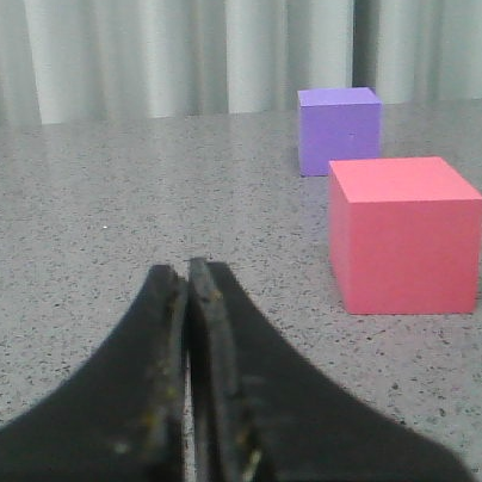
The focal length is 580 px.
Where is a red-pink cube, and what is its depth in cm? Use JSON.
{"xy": [403, 214], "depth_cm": 27.1}
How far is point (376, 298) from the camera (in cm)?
28.7
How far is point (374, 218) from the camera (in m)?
0.27
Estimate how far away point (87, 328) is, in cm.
29.5
